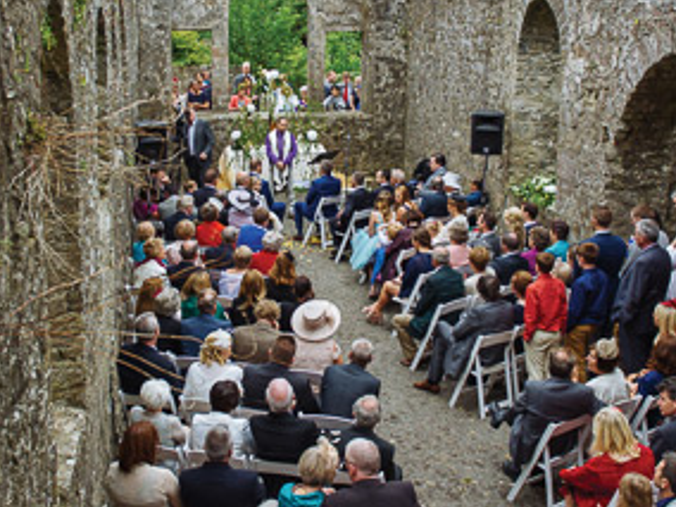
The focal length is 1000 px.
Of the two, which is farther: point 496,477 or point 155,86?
point 155,86

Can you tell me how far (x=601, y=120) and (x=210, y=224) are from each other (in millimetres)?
4043

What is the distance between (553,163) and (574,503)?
6447 millimetres

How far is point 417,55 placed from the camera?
16548 mm

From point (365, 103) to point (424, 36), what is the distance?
6.37 feet

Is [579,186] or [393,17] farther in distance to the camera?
[393,17]

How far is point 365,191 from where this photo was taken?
13.0 meters

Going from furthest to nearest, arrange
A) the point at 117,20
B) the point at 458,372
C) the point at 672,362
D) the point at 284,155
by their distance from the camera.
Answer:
the point at 284,155 > the point at 117,20 > the point at 458,372 > the point at 672,362

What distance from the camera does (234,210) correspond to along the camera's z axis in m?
11.3

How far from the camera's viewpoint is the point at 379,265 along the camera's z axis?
11.2 metres

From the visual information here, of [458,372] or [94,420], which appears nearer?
[94,420]

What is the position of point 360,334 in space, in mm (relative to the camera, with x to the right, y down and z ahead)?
(230, 832, 10469)

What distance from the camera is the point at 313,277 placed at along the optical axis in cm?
1229

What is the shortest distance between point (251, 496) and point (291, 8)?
26.5 m

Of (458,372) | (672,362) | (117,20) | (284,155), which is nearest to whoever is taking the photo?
(672,362)

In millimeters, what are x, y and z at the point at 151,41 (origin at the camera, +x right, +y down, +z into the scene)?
(-3126, -3541, 16370)

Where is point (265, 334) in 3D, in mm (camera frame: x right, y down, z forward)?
(-524, 575, 7199)

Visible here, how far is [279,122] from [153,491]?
34.1ft

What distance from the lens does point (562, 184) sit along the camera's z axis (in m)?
11.0

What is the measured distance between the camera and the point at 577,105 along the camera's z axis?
10490 mm

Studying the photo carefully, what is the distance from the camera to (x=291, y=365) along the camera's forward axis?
23.4ft

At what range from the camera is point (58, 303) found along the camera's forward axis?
5.01 meters

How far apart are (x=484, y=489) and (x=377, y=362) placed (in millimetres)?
2617
